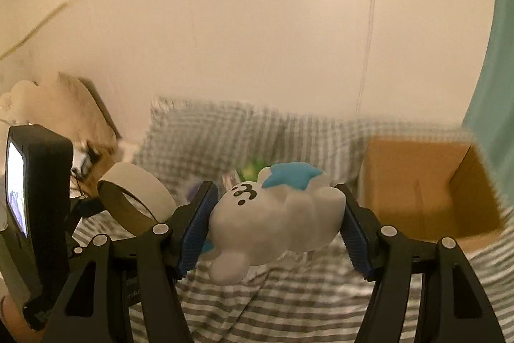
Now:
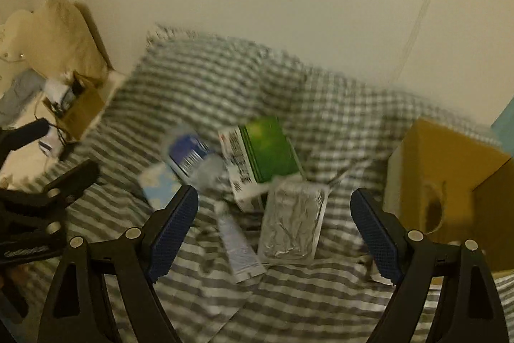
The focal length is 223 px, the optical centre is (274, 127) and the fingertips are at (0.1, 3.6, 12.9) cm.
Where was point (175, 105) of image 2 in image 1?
[185, 163]
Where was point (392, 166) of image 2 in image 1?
[359, 181]
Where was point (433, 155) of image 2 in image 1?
[393, 163]
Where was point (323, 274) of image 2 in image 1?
[315, 269]
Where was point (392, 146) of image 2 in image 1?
[361, 165]
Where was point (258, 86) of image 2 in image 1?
[248, 139]
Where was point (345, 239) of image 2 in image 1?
[332, 246]
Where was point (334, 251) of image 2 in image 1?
[324, 254]
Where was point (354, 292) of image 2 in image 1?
[342, 280]
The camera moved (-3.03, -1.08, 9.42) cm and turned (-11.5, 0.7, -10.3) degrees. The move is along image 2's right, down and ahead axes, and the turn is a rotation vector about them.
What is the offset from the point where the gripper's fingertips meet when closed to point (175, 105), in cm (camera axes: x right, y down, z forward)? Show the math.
Match in image 1: (185, 163)
Lens distortion: small
Without the rotation = (185, 163) rotated by (11.5, -0.7, 10.3) degrees = (181, 102)
Parallax in x = 181 - 175 = 6 px, too small to triangulate
Depth ~ 33.3 cm
Right of the camera ~ -15.9 cm
Down from the camera ~ -3.6 cm
From the fingertips = (right, down, depth) - fingertips = (-15.9, -3.6, 33.3) - (0.1, 3.6, 12.9) = (-16.0, -7.2, 20.4) cm
Between the fingers? no
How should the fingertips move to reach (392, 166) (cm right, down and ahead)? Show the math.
Match in image 1: (359, 181)
Lens distortion: too large to triangulate
Depth ~ 26.6 cm
Right of the camera ~ 15.7 cm
Down from the camera ~ 5.2 cm
From the fingertips = (right, down, depth) - fingertips = (15.7, 5.2, 26.6) - (0.1, 3.6, 12.9) = (15.6, 1.6, 13.7) cm
Between the fingers? no
